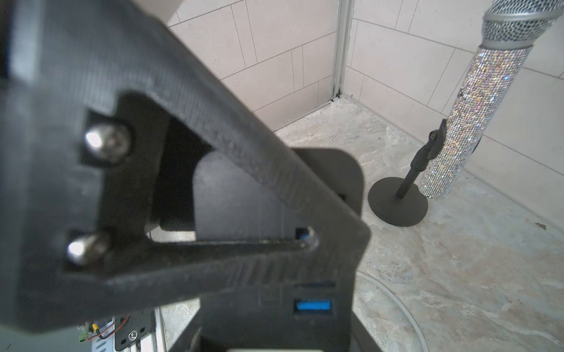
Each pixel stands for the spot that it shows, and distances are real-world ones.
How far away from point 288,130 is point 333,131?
142 mm

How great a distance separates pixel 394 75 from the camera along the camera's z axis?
514mm

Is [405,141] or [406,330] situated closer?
[406,330]

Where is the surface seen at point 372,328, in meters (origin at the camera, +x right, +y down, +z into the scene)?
(0.163, 0.220, 0.325)

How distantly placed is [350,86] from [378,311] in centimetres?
61.3

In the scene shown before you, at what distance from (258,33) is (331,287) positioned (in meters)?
0.610

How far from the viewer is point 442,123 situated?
0.255 m

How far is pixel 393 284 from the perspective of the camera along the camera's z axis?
355 millimetres

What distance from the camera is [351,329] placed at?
68 mm

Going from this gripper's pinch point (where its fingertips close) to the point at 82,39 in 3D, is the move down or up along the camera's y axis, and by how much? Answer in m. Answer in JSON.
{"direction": "up", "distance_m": 0.077}

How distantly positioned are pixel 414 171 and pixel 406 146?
20.9cm

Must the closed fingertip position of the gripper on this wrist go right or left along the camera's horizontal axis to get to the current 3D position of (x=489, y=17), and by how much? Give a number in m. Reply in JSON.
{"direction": "right", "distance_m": 0.195}

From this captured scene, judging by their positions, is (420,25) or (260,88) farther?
(260,88)

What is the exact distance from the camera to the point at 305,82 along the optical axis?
672 mm

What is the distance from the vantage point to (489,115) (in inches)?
8.54

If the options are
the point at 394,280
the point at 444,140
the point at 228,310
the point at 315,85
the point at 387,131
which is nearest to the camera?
the point at 228,310

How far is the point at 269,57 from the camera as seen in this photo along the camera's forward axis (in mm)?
568

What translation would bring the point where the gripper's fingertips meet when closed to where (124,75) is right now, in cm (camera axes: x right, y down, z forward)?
(-3.1, -7.2, -5.5)

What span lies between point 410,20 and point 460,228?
42.1 centimetres

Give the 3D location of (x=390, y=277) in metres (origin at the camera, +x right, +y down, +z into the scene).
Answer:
(0.214, 0.158, 0.362)

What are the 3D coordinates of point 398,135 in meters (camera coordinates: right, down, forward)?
(0.348, -0.129, 0.550)

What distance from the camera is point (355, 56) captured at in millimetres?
595

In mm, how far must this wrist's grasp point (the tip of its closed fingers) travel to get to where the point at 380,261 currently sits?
361

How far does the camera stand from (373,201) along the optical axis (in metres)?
0.438

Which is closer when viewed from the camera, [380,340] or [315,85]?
[380,340]

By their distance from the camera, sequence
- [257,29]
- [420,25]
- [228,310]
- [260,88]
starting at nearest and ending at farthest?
1. [228,310]
2. [420,25]
3. [257,29]
4. [260,88]

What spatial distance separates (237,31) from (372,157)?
0.458m
